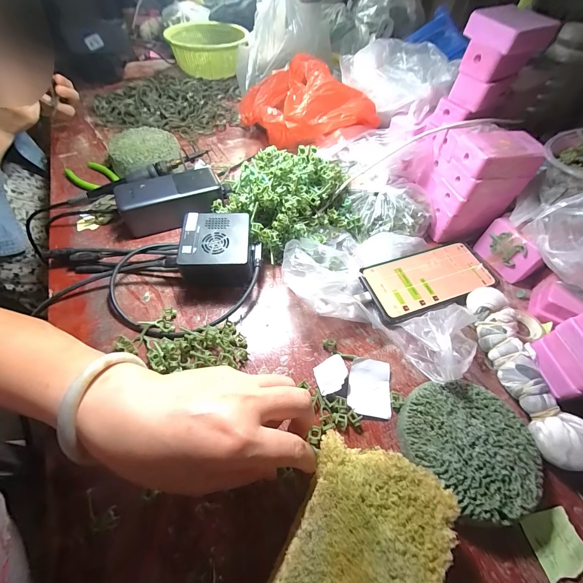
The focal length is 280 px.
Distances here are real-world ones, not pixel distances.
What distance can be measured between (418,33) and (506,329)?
2.039 feet

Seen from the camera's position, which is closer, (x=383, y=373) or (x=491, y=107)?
(x=383, y=373)

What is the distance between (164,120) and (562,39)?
0.696 meters

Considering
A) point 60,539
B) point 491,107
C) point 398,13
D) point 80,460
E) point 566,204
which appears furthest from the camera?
point 398,13

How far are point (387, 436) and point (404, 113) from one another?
0.437m

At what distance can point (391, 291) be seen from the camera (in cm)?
32.2

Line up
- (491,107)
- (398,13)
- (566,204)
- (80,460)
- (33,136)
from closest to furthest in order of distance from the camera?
(80,460), (566,204), (491,107), (33,136), (398,13)

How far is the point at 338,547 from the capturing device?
16.8 centimetres

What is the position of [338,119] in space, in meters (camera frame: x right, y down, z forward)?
(0.064, -0.234, 0.378)

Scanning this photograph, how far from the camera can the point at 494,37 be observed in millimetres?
305

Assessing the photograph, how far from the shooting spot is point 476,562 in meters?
0.198

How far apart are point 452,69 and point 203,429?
0.550 metres

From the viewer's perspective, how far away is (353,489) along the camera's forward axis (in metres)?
0.186

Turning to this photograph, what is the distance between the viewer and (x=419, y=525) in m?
0.178

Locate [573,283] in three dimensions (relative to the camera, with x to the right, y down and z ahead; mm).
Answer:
(286, -8, 281)

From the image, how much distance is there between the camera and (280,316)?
0.312 meters

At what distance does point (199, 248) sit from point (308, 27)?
17.43 inches

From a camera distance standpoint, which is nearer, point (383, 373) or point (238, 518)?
point (238, 518)

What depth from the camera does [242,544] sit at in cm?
19.8

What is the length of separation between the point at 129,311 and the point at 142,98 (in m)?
0.491

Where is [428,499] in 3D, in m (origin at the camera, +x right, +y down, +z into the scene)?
(0.093, 0.142, 0.189)

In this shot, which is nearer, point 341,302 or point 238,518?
point 238,518

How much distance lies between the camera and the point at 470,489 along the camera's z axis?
204 millimetres
